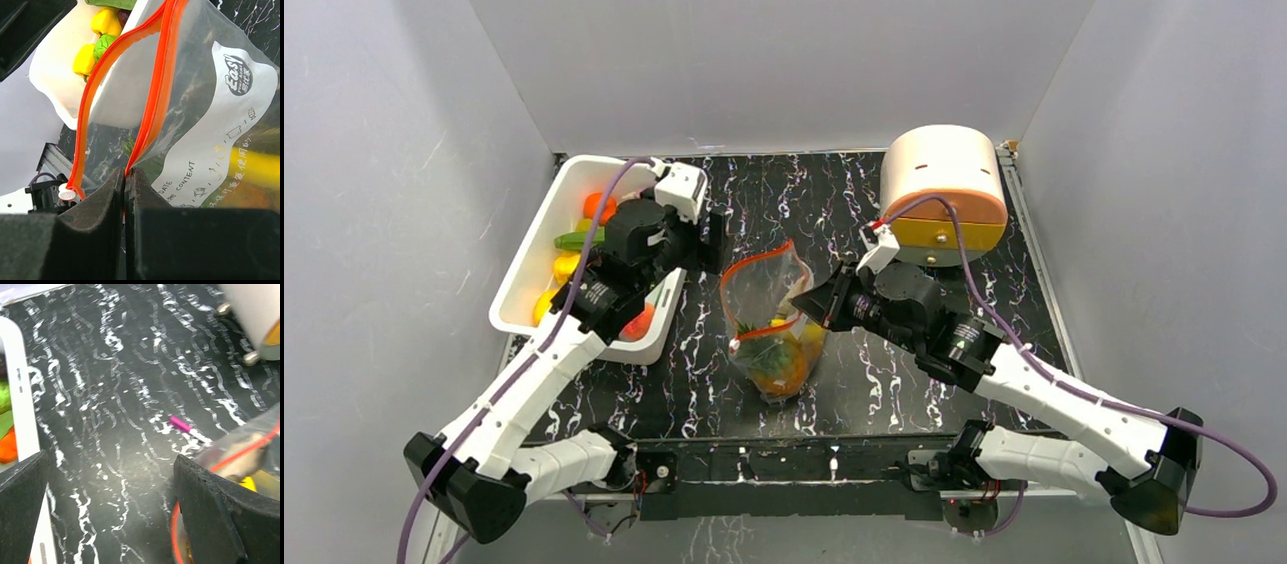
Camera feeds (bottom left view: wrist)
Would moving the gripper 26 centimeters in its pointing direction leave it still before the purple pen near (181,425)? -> No
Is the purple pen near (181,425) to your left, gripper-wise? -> No
